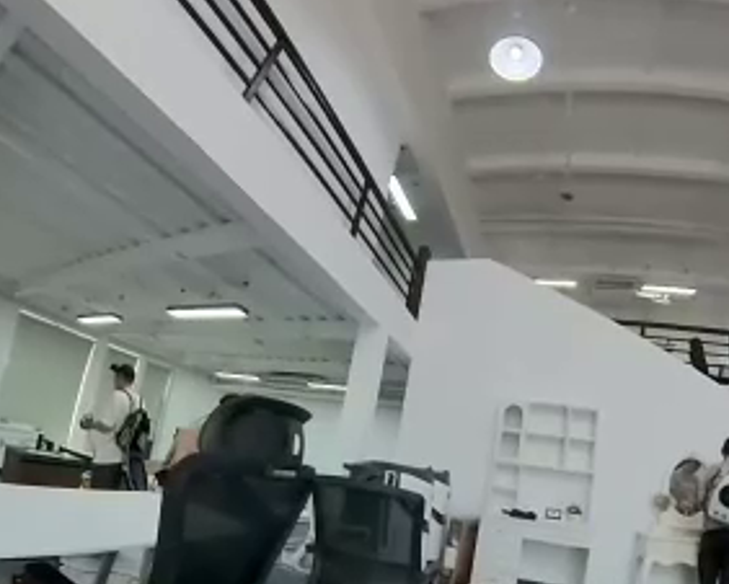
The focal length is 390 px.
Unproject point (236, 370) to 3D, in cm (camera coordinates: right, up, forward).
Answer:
(-209.0, -120.7, 619.2)

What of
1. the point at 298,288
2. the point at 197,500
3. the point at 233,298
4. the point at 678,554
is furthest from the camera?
the point at 233,298

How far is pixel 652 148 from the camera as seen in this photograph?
5.179 m

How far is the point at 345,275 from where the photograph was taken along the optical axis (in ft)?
10.677

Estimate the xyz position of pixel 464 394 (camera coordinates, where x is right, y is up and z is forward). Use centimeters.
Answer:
(107.1, -108.4, 401.4)

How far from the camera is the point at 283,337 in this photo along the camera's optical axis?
5.176 metres

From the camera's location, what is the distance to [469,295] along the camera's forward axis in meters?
4.601

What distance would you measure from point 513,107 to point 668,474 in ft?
17.343

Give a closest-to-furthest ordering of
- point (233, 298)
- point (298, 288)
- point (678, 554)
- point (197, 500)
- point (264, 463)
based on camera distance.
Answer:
1. point (197, 500)
2. point (264, 463)
3. point (678, 554)
4. point (298, 288)
5. point (233, 298)

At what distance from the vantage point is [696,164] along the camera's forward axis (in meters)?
5.000

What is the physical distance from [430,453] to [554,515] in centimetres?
145.4

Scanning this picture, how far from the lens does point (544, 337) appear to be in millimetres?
3948

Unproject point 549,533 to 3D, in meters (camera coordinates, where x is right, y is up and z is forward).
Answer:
(1.547, -1.995, 2.602)

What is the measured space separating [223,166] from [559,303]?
11.754 feet

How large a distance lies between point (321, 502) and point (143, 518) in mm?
680

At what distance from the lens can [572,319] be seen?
12.852 ft

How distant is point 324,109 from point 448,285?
8.202ft

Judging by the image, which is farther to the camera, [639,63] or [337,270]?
[639,63]

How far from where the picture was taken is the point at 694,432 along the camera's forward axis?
9.331 feet

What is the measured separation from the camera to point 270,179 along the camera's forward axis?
2.449 meters

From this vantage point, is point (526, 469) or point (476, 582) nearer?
point (476, 582)

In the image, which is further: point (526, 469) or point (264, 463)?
point (526, 469)

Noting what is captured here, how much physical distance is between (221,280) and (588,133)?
5506 millimetres
